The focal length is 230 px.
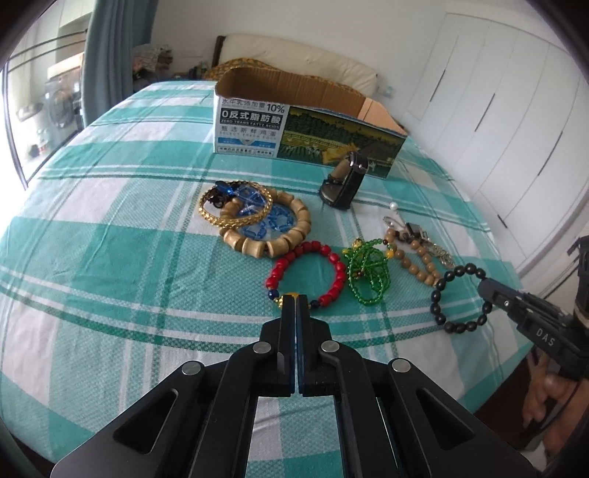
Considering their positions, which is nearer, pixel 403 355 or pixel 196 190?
pixel 403 355

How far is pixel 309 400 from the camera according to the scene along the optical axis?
121mm

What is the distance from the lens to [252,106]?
0.758 feet

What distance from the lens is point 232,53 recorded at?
1571 mm

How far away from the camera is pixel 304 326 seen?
9.0cm

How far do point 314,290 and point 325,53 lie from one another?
249.3cm

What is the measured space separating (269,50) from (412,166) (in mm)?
2107

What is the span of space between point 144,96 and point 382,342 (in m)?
0.686

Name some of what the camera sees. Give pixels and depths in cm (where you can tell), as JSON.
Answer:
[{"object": "red bead bracelet", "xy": [307, 274]}, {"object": "blue crystal strand", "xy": [264, 217]}, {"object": "gold chain bracelet", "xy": [229, 208]}, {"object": "chunky wooden bracelet", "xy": [279, 235]}, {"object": "open cardboard box", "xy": [306, 121], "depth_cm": 25.5}, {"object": "bed", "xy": [110, 228], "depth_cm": 15.9}]

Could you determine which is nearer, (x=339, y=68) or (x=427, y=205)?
(x=427, y=205)

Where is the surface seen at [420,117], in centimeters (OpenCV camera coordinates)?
(155.4, -153.3, 213.0)

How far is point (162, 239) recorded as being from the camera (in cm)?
17.0

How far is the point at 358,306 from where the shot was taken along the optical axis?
0.583 ft

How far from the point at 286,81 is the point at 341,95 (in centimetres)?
11.8

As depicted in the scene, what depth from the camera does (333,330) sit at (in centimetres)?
15.9

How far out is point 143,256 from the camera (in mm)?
155

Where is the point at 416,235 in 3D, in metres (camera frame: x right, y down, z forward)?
(0.152, -0.010, 0.250)

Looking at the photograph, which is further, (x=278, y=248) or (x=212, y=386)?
(x=278, y=248)
